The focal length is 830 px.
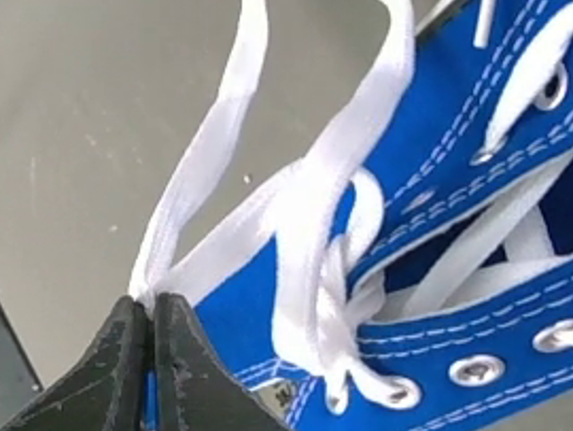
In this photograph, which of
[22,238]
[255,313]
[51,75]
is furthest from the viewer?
[22,238]

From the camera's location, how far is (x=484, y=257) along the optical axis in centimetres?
16.5

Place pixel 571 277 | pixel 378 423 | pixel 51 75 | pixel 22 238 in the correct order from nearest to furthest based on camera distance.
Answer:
1. pixel 571 277
2. pixel 378 423
3. pixel 51 75
4. pixel 22 238

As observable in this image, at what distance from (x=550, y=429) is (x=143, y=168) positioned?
155mm

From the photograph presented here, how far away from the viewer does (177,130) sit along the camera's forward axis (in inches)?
11.00

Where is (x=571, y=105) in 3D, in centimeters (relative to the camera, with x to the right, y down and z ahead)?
(5.1, -2.0, 15.8)

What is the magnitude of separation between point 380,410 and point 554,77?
0.072 metres

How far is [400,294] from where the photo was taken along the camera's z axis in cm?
17.5

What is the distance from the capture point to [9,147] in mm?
343

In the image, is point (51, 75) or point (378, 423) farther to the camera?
point (51, 75)

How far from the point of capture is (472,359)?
157 mm

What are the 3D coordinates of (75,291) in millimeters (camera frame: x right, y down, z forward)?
(-88, 32, 340)

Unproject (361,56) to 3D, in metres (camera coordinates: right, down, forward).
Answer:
(0.020, -0.043, 0.230)

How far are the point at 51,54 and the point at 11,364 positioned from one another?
156mm

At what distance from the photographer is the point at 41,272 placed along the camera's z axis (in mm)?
351

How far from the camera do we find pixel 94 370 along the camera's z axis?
0.337 ft

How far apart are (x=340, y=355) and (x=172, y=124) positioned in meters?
0.139

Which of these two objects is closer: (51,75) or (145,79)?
(145,79)

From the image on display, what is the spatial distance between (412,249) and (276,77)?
0.304 feet

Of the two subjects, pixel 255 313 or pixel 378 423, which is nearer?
pixel 378 423

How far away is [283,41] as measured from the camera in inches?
9.60

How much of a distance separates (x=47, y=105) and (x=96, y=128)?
30mm

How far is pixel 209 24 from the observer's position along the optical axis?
0.850 feet
